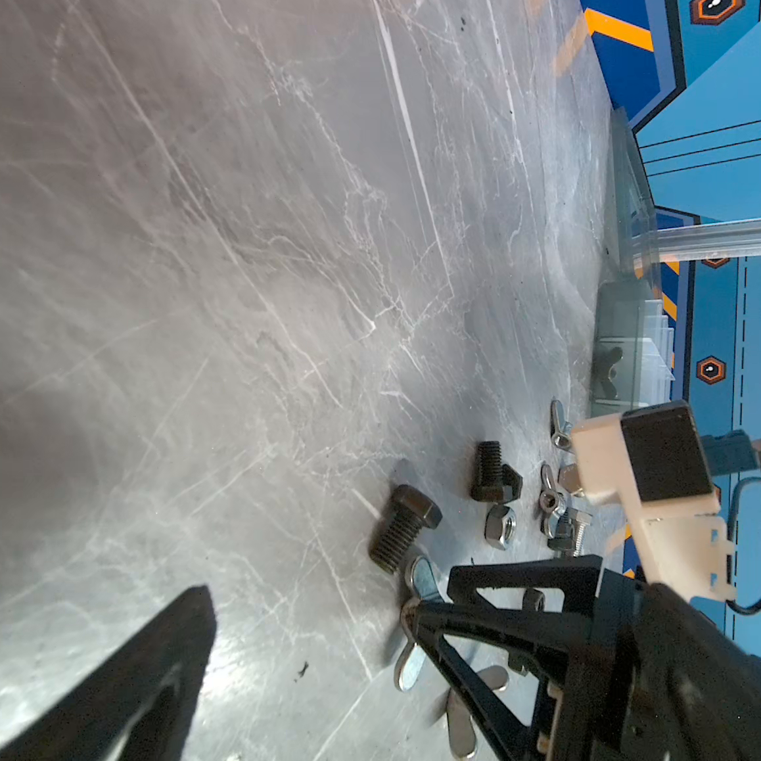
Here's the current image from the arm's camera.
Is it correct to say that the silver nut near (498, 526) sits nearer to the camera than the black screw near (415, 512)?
No
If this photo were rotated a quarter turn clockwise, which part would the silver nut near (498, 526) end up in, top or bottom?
Bottom
